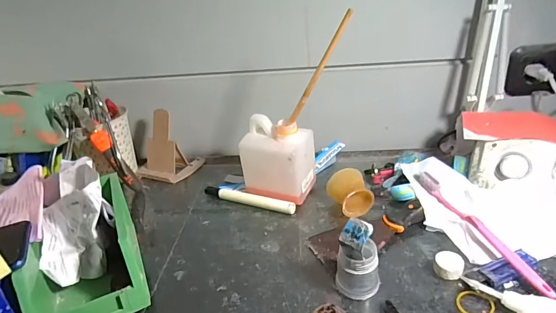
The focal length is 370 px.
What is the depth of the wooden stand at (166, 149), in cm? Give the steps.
Opposite edges: (165, 109), (145, 178)
Actual size parallel to the image plane ≈ 11.9 cm
Size in pixels = sqrt((165 - 145)^2 + (178 - 109)^2) = 72 px
Distance from the camera = focal length * actual size / size in pixels = 370 * 11.9 / 72 = 61.2 cm
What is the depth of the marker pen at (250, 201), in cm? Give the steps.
Opposite edges: (204, 189), (295, 209)
Actual size parallel to the image plane ≈ 13.4 cm
Size in pixels = sqrt((295 - 204)^2 + (209 - 189)^2) = 93 px
Distance from the camera = focal length * actual size / size in pixels = 370 * 13.4 / 93 = 53.3 cm
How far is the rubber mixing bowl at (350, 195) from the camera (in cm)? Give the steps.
Opposite edges: (337, 171), (363, 215)
Actual size parallel to the image plane ≈ 6.8 cm
Size in pixels = sqrt((363 - 337)^2 + (215 - 171)^2) = 51 px
Distance from the camera = focal length * actual size / size in pixels = 370 * 6.8 / 51 = 49.3 cm
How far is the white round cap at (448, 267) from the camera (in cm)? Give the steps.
Opposite edges: (433, 265), (464, 265)
Actual size parallel to the image plane ≈ 3.4 cm
Size in pixels = 464 - 433 = 31 px
Distance from the camera = focal length * actual size / size in pixels = 370 * 3.4 / 31 = 40.6 cm
